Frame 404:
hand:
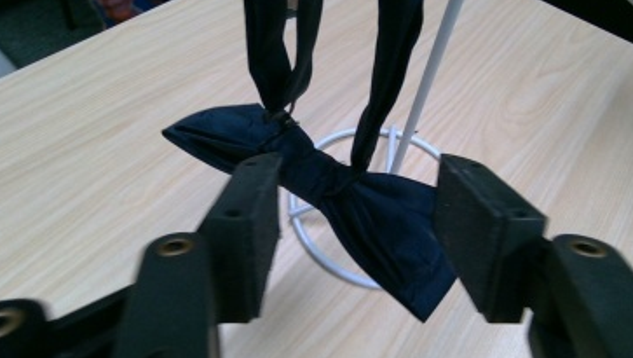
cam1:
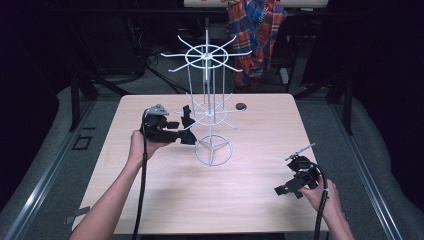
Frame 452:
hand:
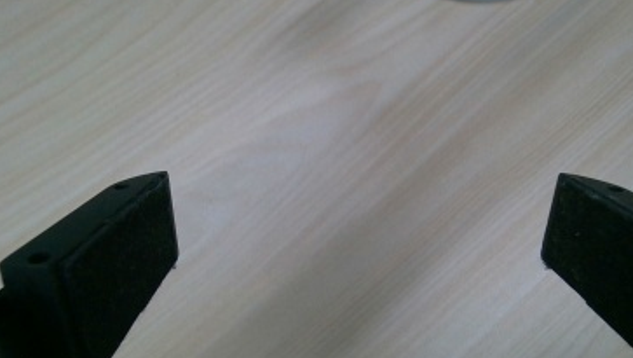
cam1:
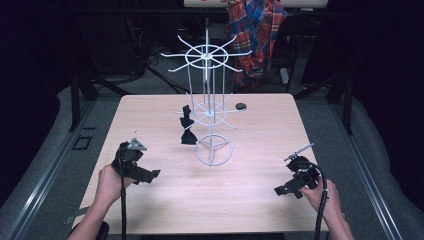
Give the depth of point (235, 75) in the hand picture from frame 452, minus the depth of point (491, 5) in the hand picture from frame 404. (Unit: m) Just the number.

-0.220

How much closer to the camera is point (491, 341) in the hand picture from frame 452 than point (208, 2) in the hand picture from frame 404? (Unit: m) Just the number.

0.236

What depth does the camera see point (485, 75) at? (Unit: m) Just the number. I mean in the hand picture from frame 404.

0.369

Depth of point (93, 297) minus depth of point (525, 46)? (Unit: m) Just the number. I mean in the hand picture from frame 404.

-0.169

